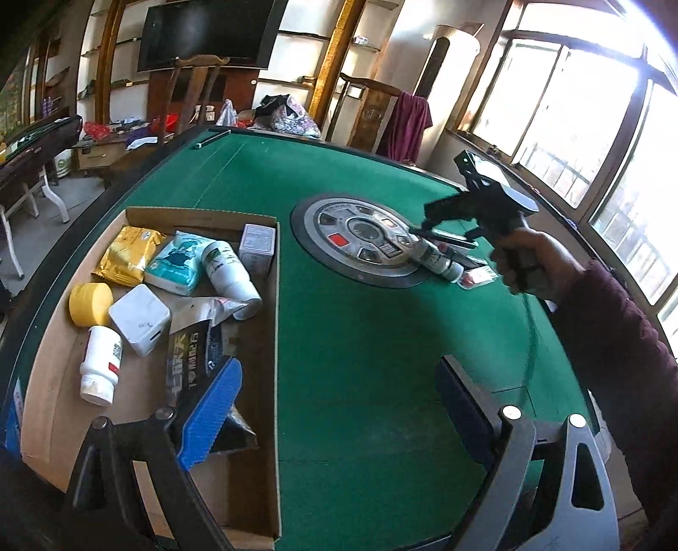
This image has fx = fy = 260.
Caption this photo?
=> A hand holds a black gripper-like device over a green table beside an open box of assorted items.
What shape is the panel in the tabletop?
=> It is a round grey panel with a ring of markings and a red patch.
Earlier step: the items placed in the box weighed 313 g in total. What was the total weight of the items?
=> The items weighed 313 g in total.
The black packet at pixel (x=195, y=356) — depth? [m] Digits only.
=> 0.142
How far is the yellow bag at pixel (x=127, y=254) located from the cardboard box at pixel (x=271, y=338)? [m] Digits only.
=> 0.175
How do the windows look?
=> They are very bright and overexposed from the daylight outside.
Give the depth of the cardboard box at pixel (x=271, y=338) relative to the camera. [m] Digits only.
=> 0.188
